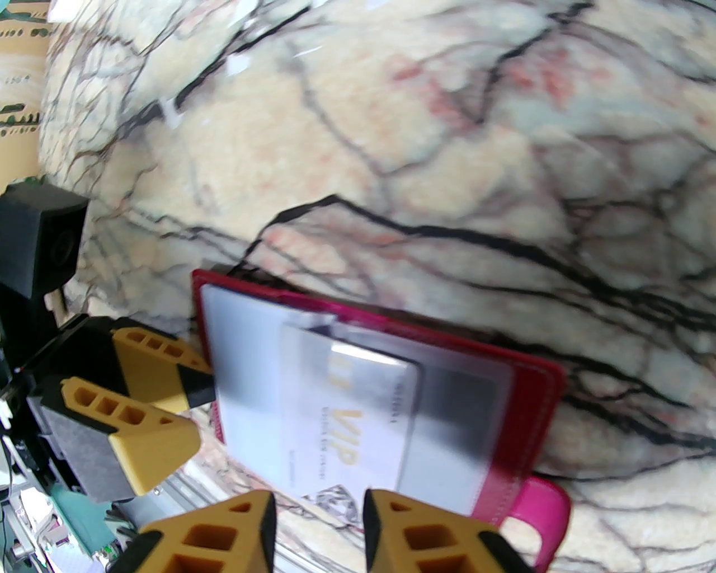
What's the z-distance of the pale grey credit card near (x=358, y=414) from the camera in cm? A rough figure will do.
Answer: 12 centimetres.
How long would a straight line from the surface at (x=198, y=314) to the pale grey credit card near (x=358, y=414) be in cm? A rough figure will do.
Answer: 9 centimetres.
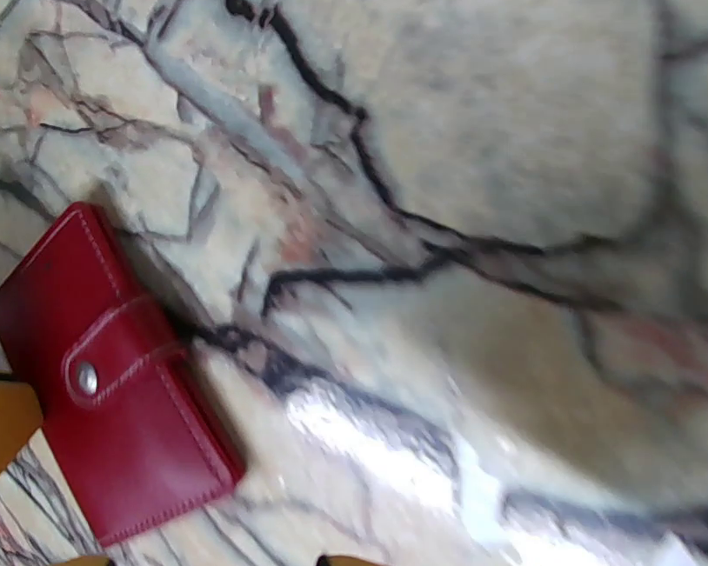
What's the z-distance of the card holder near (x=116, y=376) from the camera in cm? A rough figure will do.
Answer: 16 centimetres.
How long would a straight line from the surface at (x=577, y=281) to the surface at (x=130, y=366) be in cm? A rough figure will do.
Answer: 12 centimetres.
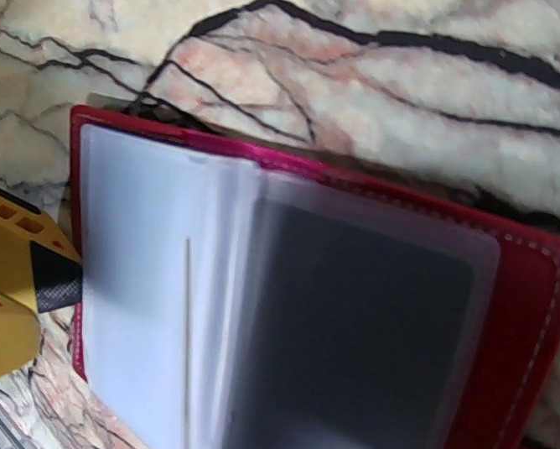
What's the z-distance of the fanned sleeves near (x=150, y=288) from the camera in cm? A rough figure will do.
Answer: 15 centimetres.
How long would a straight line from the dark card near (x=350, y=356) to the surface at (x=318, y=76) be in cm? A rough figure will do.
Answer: 6 centimetres.
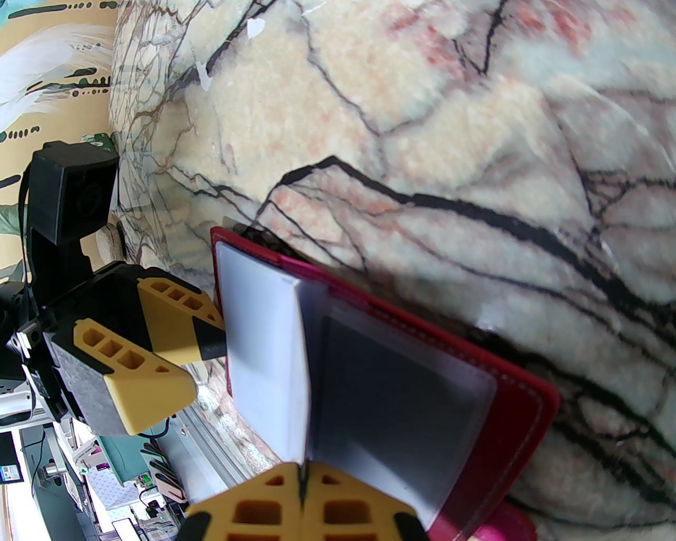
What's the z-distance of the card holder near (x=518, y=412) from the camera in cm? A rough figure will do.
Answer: 6 centimetres.
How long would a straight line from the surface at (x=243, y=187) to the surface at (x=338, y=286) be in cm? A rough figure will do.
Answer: 7 centimetres.
